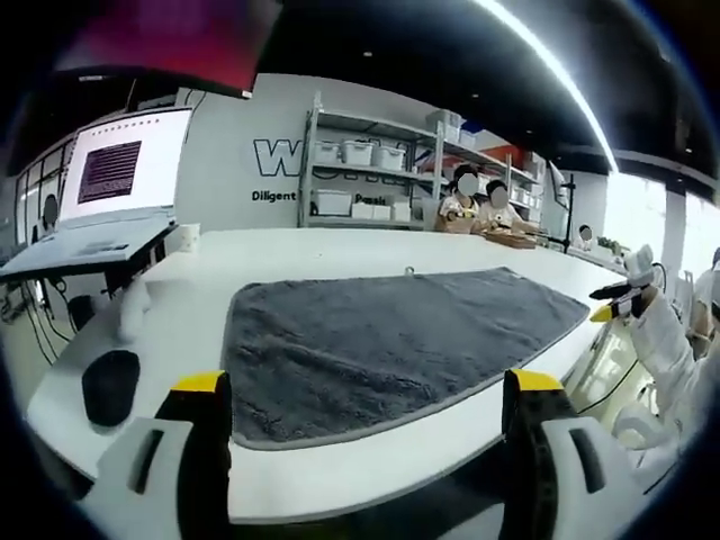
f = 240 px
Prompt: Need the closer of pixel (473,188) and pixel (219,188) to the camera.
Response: Pixel (473,188).

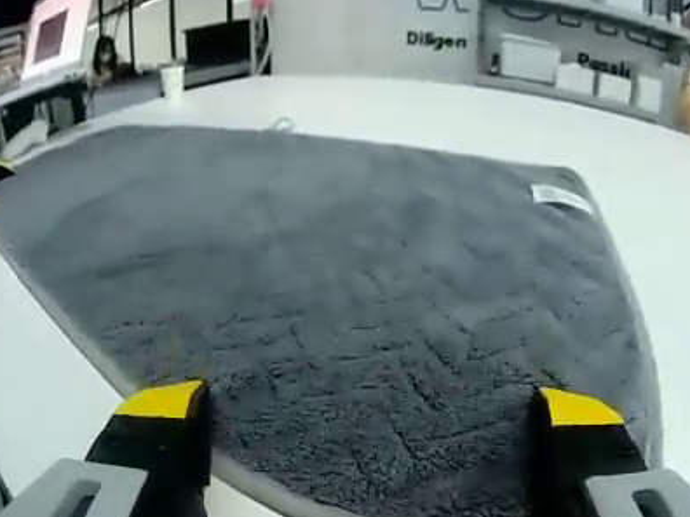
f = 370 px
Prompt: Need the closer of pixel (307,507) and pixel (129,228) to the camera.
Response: Pixel (307,507).

